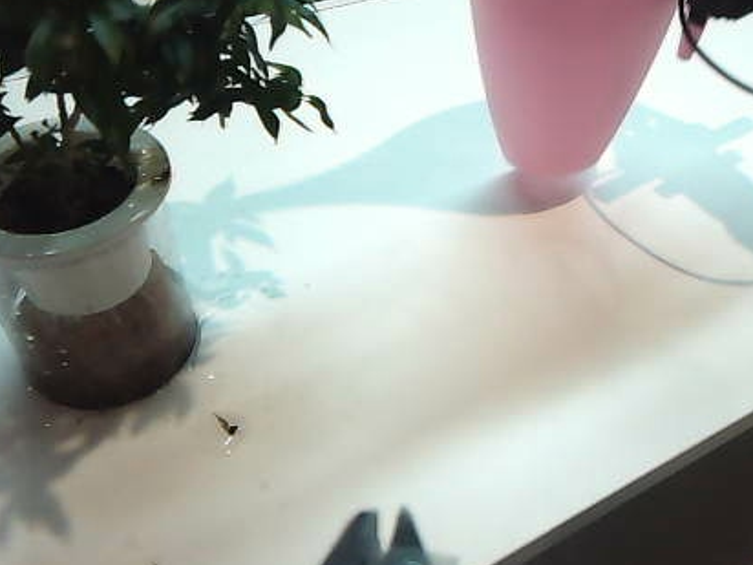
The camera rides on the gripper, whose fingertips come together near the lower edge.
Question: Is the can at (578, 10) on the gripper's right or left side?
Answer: Right

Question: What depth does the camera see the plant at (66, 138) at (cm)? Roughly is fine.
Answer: 43 cm

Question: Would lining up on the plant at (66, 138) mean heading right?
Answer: No

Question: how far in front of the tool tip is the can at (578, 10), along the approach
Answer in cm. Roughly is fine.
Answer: 42 cm

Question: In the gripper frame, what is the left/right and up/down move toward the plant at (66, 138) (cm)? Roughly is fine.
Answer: Left 20 cm / down 9 cm

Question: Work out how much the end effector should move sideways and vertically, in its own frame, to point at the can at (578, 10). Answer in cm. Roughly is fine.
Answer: Right 7 cm / down 5 cm

